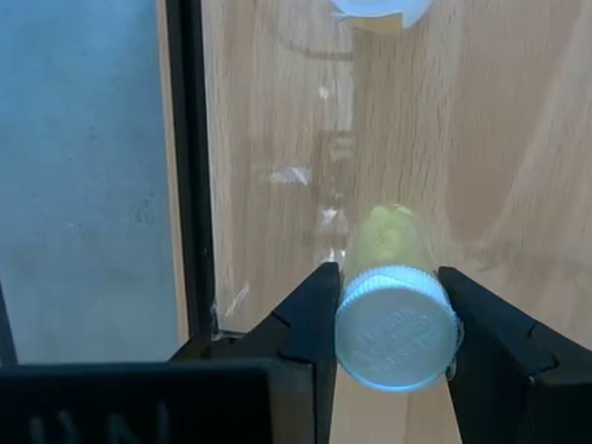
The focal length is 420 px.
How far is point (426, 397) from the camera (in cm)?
23.5
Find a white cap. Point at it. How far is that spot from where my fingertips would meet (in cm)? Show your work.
Where the fingertips would meet: at (395, 287), depth ≈ 11.0 cm
White cap: at (397, 331), depth ≈ 8.4 cm
Forward = object depth − fingertip depth = 8.4 − 11.0 = -2.6 cm
Right of the fingertips ≈ -0.2 cm
Down from the fingertips ≈ 0.4 cm
Total distance = √(forward² + right² + down²) = √((-2.6)² + (-0.2)² + 0.4²) = 2.6 cm
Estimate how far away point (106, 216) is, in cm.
125.7
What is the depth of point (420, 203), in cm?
15.8
